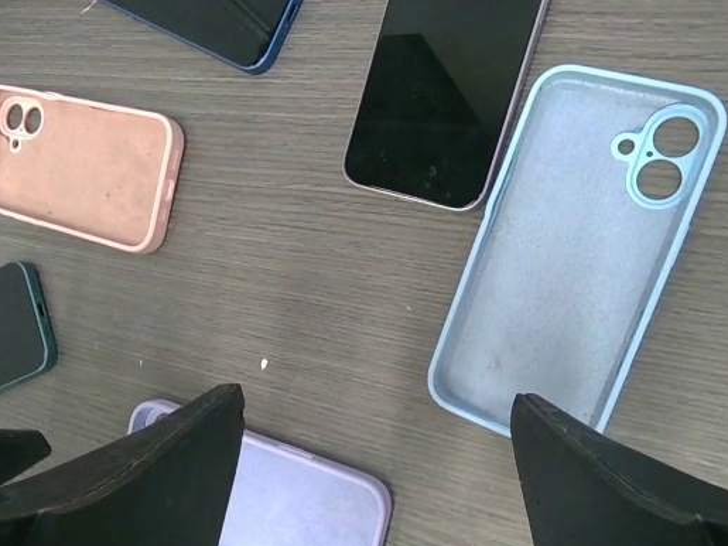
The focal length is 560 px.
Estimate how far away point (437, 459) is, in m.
0.251
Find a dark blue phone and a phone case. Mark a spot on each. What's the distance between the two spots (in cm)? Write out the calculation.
Dark blue phone: pixel (239, 30), depth ≈ 27.9 cm
Phone case: pixel (86, 169), depth ≈ 32.1 cm
Offset in the image plane ≈ 11.6 cm
Depth offset = 32.1 - 27.9 = 4.2 cm
Straight-line distance = √(offset in the image plane² + depth offset²) = √(11.6² + 4.2²) = 12.3 cm
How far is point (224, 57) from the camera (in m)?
0.283
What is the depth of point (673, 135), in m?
0.215
